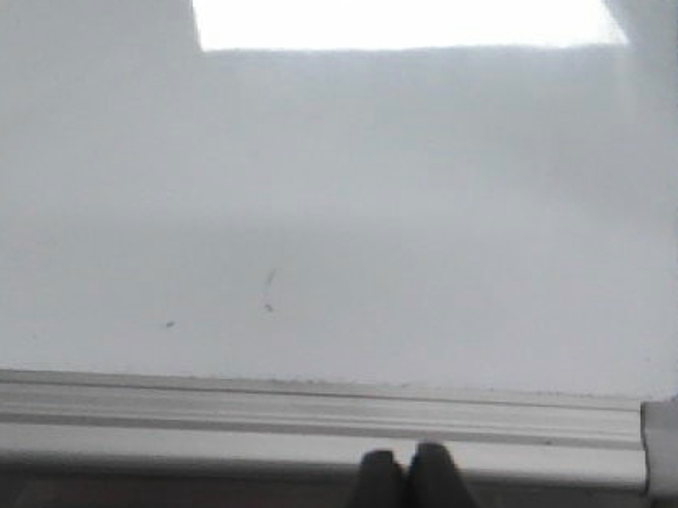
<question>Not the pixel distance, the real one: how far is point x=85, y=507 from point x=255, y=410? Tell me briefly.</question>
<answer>About 6.0 cm apart.</answer>
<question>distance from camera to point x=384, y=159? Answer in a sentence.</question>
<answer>It's roughly 18.9 cm from the lens.</answer>
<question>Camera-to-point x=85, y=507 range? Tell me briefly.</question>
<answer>Around 20.3 cm.</answer>
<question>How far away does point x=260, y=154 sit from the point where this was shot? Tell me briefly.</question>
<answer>Estimated at 19.1 cm.</answer>
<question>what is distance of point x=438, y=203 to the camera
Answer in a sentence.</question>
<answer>The depth is 18.6 cm.</answer>
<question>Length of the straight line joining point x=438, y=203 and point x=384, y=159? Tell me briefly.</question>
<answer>About 1.7 cm.</answer>
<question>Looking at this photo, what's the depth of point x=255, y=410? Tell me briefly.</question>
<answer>Maybe 17.4 cm.</answer>
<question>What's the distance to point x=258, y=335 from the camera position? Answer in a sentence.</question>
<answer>I'd estimate 18.1 cm.</answer>
